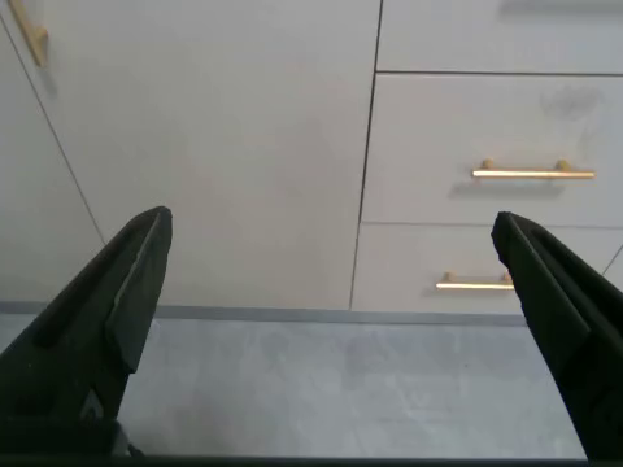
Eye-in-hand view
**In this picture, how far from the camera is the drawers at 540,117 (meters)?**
0.541 meters

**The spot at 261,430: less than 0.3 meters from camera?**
No

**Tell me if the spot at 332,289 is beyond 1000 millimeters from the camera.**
No

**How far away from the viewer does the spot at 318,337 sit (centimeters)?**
81.0 centimeters

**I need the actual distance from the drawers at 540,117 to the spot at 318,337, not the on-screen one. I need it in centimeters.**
51.8 centimeters

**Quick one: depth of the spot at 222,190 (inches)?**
24.7 inches

